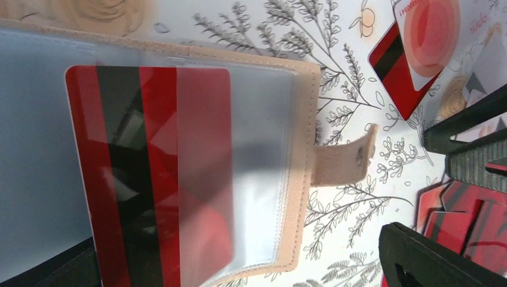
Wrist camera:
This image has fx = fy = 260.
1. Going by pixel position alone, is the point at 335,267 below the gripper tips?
Yes.
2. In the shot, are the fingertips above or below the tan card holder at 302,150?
The fingertips appear below the tan card holder at 302,150 in the shot.
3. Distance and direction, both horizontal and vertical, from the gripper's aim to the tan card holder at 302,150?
The offset is 2.0 cm to the right and 1.7 cm up.
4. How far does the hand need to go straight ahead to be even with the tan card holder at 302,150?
The tan card holder at 302,150 is 3.7 cm ahead.
